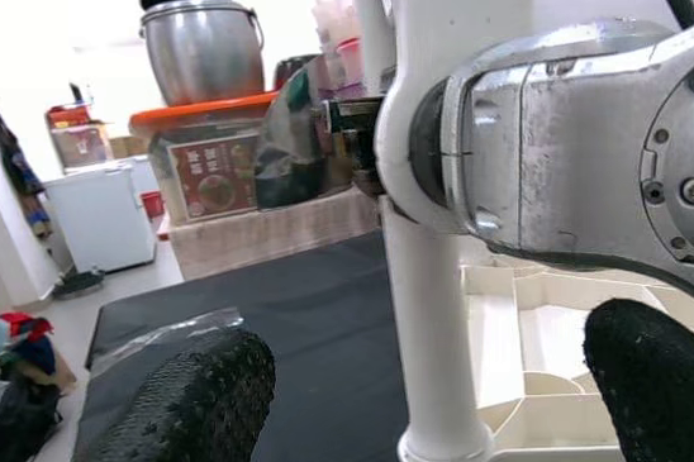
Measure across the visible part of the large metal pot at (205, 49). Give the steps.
Real size ≈ 26.7 cm
Opposite edges: (150, 56), (263, 42)
Apparent size = √((263 - 150)² + (56 - 42)²) = 114 px
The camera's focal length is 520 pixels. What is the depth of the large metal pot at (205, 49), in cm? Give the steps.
Depth = focal length × real size / apparent size = 520 × 26.7 / 114 = 121.8 cm
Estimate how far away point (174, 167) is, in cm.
118.8
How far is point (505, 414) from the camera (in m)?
0.30
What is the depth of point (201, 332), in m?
0.57
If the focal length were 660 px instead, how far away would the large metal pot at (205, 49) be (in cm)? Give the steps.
Depth = focal length × real size / apparent size = 660 × 26.7 / 114 = 154.6 cm
